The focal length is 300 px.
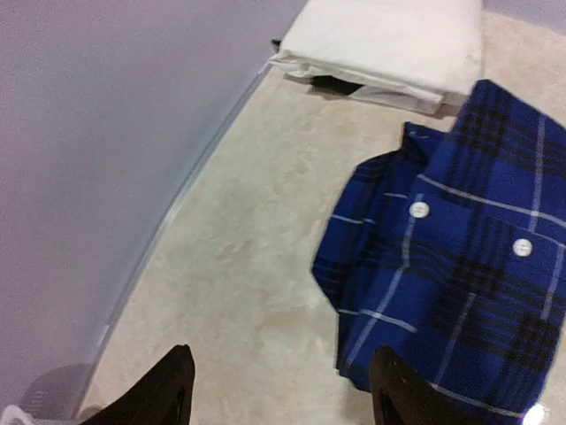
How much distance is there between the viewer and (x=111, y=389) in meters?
0.339

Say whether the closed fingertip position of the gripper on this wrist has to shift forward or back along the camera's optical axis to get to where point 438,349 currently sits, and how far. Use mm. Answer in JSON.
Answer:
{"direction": "forward", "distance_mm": 79}

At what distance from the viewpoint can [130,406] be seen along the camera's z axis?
0.181 feet

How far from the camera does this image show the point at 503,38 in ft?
1.015

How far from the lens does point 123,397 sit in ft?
0.192

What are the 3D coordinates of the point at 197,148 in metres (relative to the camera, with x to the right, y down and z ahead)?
(-0.124, -0.088, 0.430)

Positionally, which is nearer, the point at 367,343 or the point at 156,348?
the point at 367,343

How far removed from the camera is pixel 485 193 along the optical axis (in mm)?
197

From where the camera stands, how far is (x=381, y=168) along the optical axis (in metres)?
0.291

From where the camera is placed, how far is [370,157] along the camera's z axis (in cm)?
32.6

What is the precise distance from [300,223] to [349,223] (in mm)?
63

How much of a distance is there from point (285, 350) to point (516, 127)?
29.4 cm

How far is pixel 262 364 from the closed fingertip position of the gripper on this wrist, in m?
0.222

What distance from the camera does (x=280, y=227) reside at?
1.104 feet

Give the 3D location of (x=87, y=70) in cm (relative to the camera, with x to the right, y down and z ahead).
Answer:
(-21.0, -14.9, 25.8)

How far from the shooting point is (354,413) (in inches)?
9.17

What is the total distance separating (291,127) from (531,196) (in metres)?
0.291

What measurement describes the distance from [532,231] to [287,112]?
1.067ft

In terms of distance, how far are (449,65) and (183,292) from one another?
40.3 cm

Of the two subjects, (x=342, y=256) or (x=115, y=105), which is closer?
(x=342, y=256)

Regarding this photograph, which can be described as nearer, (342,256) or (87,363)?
(342,256)

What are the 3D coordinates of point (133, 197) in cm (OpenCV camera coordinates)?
(-19.8, -1.4, 37.2)

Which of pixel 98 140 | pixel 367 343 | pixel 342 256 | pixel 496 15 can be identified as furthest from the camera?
pixel 496 15

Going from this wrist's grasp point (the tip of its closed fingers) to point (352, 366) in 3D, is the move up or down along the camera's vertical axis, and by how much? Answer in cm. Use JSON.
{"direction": "down", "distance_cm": 5.4}

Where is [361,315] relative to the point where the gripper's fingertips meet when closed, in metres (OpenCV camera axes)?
(0.057, 0.025, 0.110)

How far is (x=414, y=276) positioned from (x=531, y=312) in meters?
0.097

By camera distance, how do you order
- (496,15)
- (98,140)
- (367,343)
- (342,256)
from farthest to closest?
(496,15), (98,140), (342,256), (367,343)
